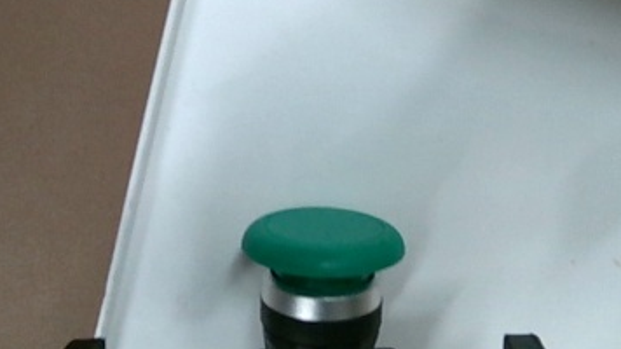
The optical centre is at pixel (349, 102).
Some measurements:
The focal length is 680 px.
**Question:** Output the position of the green-capped button relative to the camera: x, y, z in metres, axes x right, y down, z forward.
**Answer:** -0.006, 0.033, 0.157

